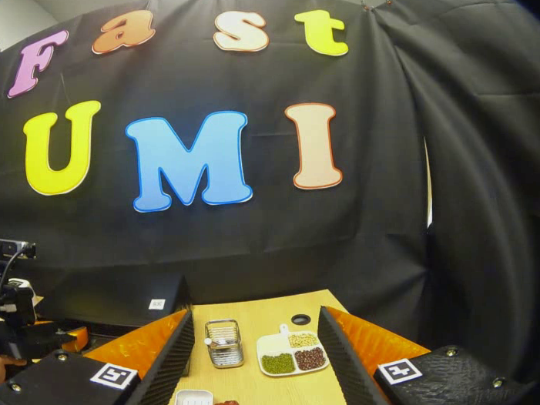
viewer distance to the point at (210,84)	62cm
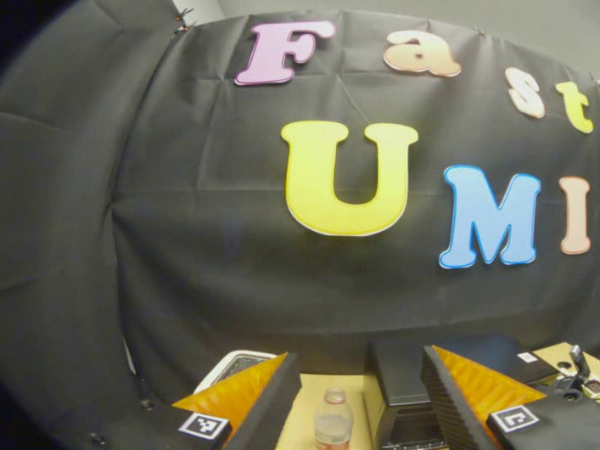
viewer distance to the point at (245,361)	51cm
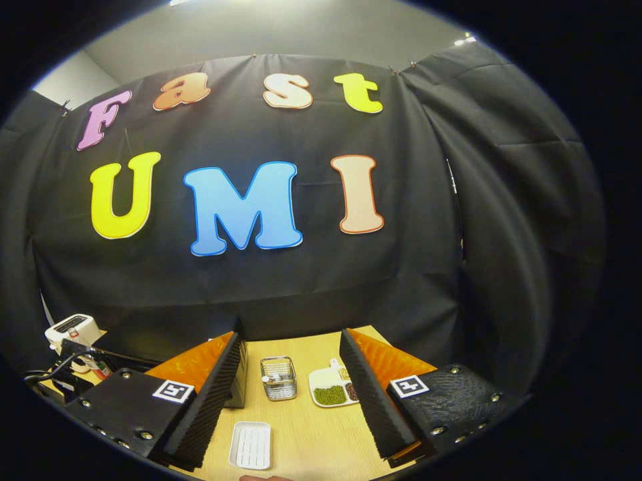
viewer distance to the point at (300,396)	37cm
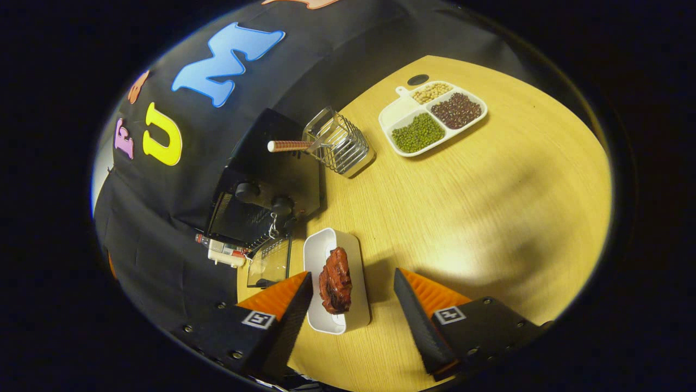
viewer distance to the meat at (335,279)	13cm
